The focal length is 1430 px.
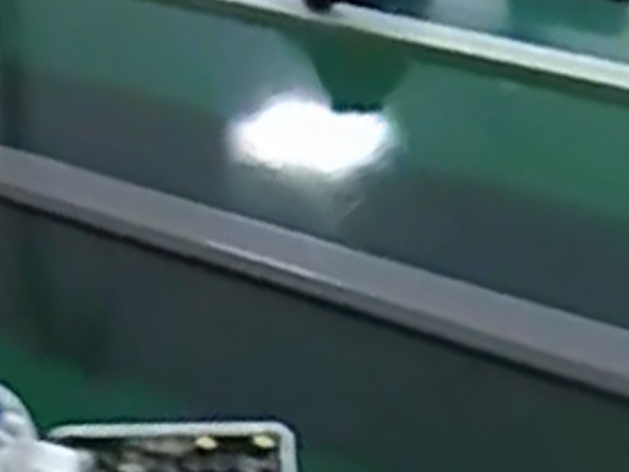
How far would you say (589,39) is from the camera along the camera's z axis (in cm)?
123.0

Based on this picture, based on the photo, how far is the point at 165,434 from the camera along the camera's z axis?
2.014 feet

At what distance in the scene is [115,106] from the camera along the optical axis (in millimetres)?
1184

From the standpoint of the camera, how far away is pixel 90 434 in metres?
0.619

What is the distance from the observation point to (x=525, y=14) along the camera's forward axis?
123.8cm

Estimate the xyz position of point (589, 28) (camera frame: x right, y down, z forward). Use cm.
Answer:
(23.3, -17.5, 123.0)

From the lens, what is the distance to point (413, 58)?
1142mm

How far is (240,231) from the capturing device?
33.47 inches

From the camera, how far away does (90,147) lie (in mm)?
1230

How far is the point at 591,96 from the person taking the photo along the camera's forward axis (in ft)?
3.595
